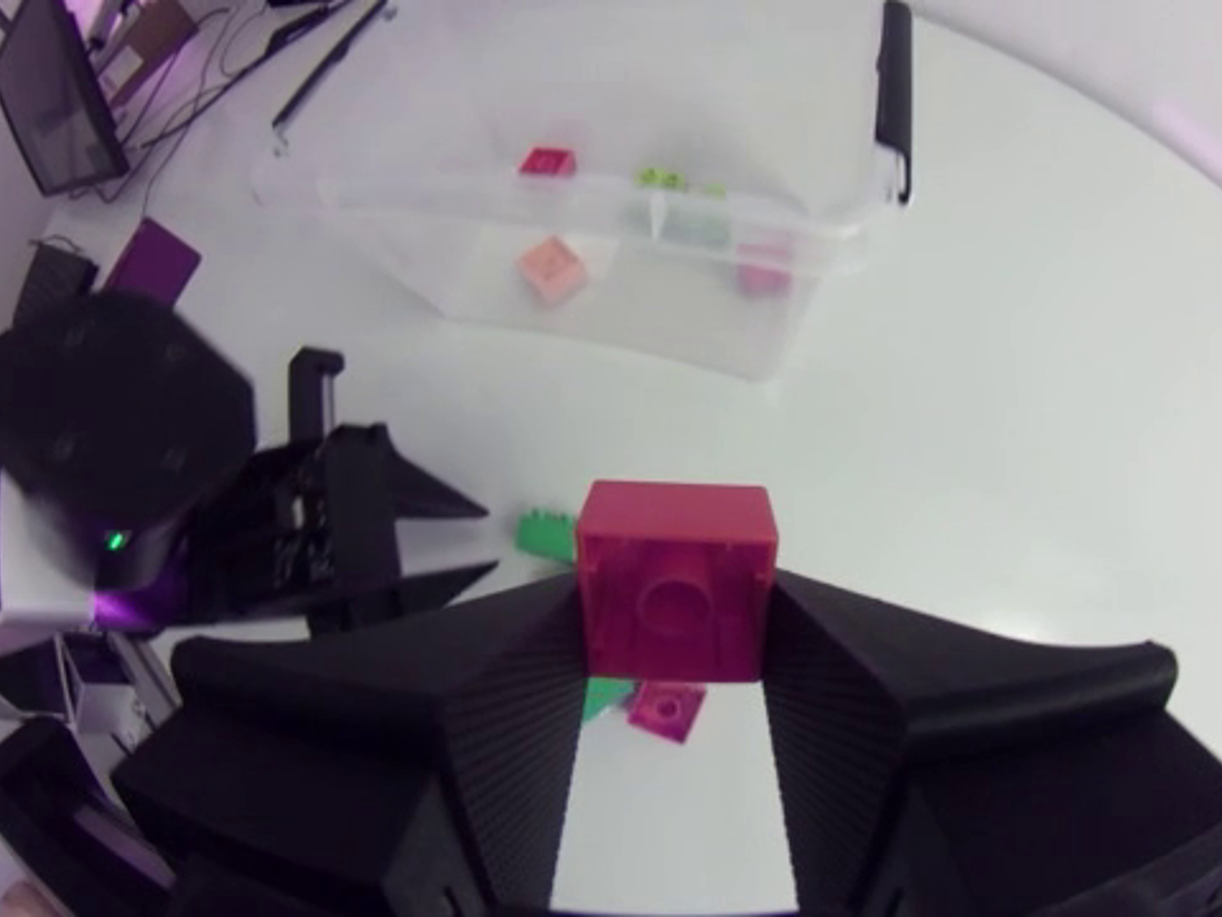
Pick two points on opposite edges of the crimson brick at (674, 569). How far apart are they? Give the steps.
True span: about 3.6 cm
Edge pixels: (672, 686), (677, 485)
Span in the image = sqrt((677 - 672)^2 + (686 - 485)^2) = 201 px
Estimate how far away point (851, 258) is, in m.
0.163
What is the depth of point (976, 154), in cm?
37.4
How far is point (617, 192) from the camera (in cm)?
16.4
